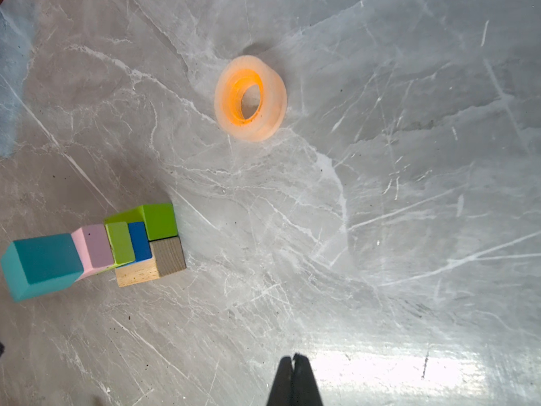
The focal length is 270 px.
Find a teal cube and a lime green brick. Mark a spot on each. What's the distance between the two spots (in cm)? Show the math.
Teal cube: pixel (41, 264), depth ≈ 17.3 cm
Lime green brick: pixel (119, 237), depth ≈ 20.6 cm
Offset in the image plane ≈ 3.2 cm
Depth offset = 20.6 - 17.3 = 3.3 cm
Straight-line distance = √(offset in the image plane² + depth offset²) = √(3.2² + 3.3²) = 4.6 cm
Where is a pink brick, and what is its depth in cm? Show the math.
Pixel: (90, 237)
Opposite edges: (87, 226), (96, 273)
Size in pixels = √((96 - 87)² + (273 - 226)²) = 48 px
True size ≈ 3.2 cm
Distance from the camera = focal length × true size / size in pixels = 270 × 3.2 / 48 = 18.0 cm
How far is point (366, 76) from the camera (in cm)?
16.7
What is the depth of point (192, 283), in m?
0.250
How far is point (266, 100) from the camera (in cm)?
18.0
